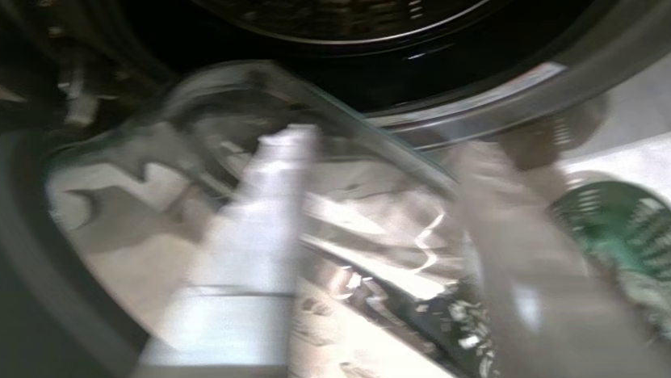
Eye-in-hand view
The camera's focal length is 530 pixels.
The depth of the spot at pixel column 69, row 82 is 43.9 cm.
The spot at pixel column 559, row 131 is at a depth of 72.9 cm.
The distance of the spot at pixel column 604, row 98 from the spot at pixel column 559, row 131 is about 9.1 cm.
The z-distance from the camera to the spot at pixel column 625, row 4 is 44.6 cm.
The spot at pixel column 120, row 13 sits 41.3 cm from the camera.
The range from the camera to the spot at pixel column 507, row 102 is 59.1 cm.
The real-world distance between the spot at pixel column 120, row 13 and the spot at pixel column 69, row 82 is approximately 7.8 cm.
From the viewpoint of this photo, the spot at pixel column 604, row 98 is 64.7 cm away.
